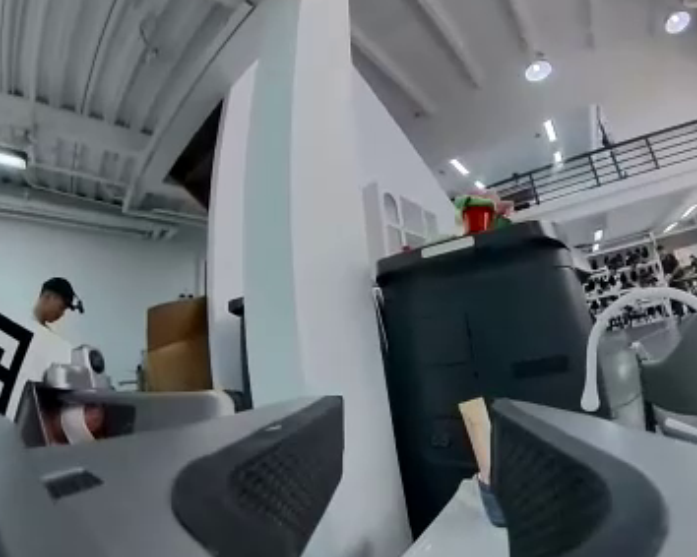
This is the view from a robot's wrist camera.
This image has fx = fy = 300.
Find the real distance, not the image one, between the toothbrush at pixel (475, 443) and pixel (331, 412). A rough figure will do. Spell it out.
forty-nine centimetres
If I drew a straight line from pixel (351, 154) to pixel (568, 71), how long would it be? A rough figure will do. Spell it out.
six hundred twenty-two centimetres
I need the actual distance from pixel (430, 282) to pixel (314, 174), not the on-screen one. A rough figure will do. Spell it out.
thirty-nine centimetres
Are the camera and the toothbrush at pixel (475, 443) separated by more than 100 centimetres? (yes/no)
no
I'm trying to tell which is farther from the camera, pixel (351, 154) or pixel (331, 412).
pixel (351, 154)
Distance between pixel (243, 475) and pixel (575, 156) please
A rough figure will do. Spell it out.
six hundred eighty-two centimetres
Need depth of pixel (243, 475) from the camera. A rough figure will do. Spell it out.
six centimetres
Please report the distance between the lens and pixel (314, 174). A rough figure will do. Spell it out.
sixty-nine centimetres
